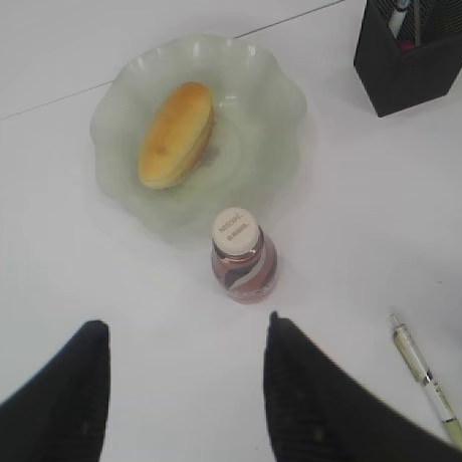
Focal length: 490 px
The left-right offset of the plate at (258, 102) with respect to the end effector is 81mm to the right.
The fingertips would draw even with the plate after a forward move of 435mm.
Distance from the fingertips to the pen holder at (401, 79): 423mm.
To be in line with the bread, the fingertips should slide 4mm to the left.
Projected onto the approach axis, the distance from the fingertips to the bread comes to 380mm.
